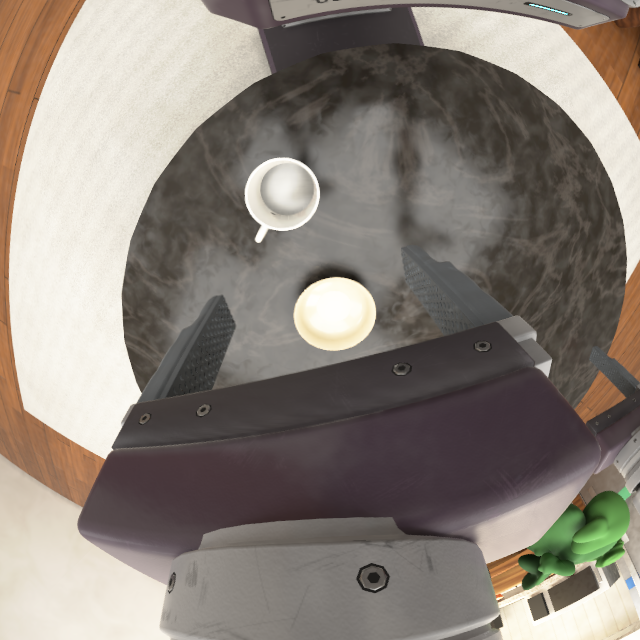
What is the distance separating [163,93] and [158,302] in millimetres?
738

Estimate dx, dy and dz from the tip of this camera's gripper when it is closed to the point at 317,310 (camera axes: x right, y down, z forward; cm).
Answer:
(-0.1, 0.1, 41.0)

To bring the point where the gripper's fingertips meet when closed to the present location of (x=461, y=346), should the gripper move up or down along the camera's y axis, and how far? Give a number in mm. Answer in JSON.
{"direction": "down", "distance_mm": 26}

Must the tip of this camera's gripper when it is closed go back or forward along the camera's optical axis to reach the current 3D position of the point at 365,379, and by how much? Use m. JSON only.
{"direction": "back", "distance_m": 0.116}

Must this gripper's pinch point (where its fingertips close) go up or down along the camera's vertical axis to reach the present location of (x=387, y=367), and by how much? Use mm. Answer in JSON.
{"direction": "down", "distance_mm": 31}

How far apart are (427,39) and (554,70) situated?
558mm

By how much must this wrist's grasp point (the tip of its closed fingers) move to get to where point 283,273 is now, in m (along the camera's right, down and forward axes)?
(-0.064, -0.067, 0.379)

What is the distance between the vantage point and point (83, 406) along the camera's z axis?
136.4 centimetres

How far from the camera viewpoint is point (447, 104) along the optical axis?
41.5 cm

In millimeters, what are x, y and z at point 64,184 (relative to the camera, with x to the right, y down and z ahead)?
(-991, -525, 821)

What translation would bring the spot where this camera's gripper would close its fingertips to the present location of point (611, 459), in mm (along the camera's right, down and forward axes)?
(314, 168, 13)

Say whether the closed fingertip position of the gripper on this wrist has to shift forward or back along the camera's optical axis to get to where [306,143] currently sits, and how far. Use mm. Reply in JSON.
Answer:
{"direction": "forward", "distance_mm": 268}

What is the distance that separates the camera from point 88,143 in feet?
2.50

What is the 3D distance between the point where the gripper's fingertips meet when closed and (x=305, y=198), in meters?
0.36

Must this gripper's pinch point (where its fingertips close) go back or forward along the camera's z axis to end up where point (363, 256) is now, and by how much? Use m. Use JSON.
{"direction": "forward", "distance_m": 0.368}

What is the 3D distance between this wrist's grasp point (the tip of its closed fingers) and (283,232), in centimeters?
37.2

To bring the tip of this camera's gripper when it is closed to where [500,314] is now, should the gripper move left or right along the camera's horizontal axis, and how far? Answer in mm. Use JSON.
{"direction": "right", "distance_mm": 64}

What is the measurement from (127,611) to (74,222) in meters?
3.33

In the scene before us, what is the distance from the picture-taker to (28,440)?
1623 mm

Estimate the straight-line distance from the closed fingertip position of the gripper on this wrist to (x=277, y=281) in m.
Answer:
0.40
